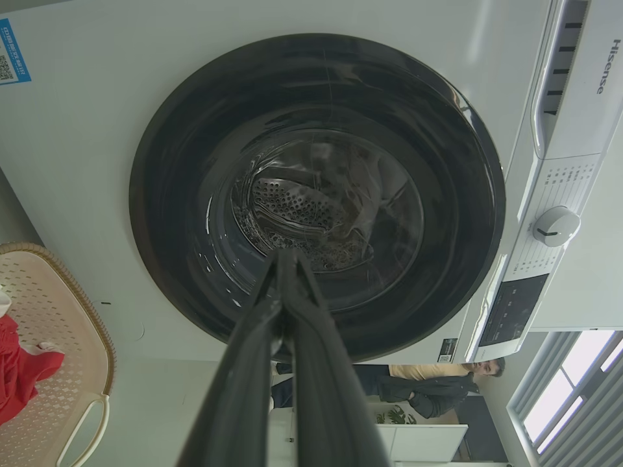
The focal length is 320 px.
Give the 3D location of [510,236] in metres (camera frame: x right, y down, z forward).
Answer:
(0.282, 0.005, 0.470)

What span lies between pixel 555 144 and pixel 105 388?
28.12 inches

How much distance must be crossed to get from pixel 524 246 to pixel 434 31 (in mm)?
338

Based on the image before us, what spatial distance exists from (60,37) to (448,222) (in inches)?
19.88

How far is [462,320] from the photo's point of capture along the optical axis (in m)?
0.545

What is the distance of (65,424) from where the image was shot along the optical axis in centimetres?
40.2

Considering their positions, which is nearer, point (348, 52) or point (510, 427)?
point (348, 52)

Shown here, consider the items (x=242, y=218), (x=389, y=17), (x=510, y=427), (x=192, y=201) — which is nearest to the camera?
(x=389, y=17)

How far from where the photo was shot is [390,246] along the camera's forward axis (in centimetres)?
46.7

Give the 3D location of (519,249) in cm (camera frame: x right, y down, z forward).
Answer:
(31.0, 2.4, 49.2)

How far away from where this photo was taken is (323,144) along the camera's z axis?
39.4 centimetres

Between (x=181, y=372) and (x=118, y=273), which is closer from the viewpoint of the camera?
(x=118, y=273)

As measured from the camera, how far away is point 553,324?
0.626 m

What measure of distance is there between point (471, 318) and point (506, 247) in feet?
0.464

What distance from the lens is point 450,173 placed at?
0.375 meters

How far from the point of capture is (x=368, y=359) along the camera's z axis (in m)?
0.538

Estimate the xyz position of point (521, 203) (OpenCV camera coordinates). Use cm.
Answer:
(27.7, -3.9, 43.8)

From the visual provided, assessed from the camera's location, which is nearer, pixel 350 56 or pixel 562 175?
pixel 350 56

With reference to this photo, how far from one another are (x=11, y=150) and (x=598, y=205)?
85.3 cm

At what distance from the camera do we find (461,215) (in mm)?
396

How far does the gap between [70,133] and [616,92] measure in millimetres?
663

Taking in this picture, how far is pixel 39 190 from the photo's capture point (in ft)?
1.365

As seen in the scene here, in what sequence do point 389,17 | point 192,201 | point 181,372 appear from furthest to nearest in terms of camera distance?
point 181,372 → point 192,201 → point 389,17
